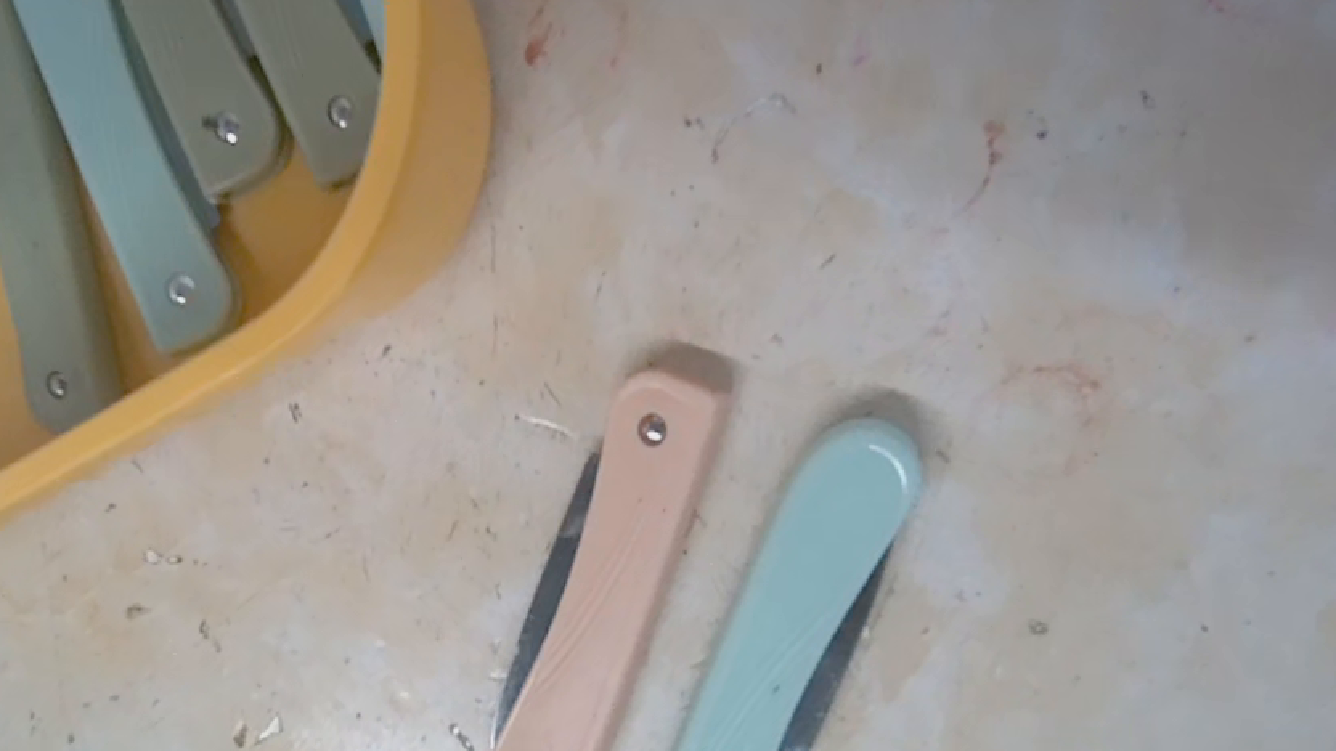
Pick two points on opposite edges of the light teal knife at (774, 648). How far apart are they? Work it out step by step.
Actual span ≈ 2.4 cm
Endpoints: (725, 627), (840, 677)
Apparent span = √((840 − 725)² + (677 − 627)²) = 125 px
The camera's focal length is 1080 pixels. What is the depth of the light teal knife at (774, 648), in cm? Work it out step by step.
Distance from the camera = focal length × actual span ÷ apparent span = 1080 × 2.4 ÷ 125 = 20.7 cm
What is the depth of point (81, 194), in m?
0.239
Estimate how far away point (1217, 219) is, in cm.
18.7
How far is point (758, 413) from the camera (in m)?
0.214
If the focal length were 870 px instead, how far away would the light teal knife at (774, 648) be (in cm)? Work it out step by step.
Distance from the camera = focal length × actual span ÷ apparent span = 870 × 2.4 ÷ 125 = 16.7 cm
